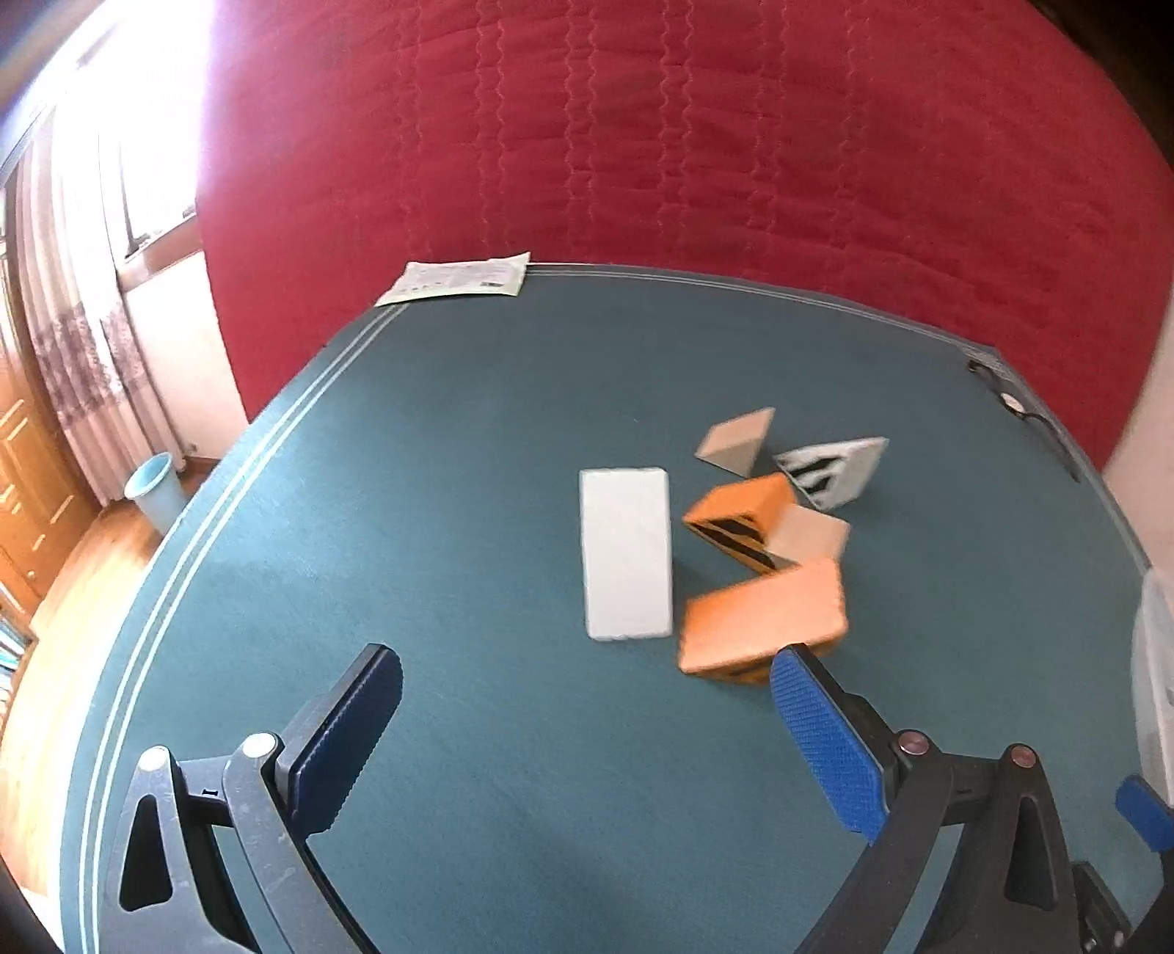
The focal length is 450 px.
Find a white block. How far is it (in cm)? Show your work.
Location: (621, 505)
Opposite edges: (623, 469), (629, 638)
Size in the image = sqrt((629 - 623)^2 + (638 - 469)^2) = 169 px
Real size: about 6.0 cm
Depth = focal length * real size / size in the image = 450 * 6.0 / 169 = 16.0 cm
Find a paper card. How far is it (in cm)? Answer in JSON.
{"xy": [491, 276], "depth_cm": 40.3}
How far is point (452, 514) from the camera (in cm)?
19.9
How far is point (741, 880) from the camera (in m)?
0.099
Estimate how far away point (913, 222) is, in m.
0.345
